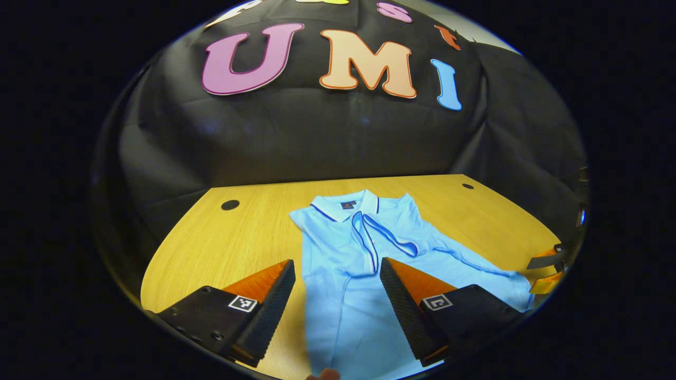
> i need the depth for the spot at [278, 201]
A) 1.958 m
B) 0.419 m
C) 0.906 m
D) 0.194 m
B
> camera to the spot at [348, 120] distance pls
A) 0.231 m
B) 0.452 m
B
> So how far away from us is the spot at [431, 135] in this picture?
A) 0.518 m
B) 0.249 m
A
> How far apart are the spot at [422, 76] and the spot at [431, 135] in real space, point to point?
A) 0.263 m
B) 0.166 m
A
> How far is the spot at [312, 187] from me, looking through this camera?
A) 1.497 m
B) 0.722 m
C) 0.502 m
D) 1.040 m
C
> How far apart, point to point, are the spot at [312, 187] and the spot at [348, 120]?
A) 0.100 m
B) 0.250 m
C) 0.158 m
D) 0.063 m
B
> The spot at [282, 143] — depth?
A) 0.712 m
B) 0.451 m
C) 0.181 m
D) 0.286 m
B
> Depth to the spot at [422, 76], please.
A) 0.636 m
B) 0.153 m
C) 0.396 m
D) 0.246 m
C
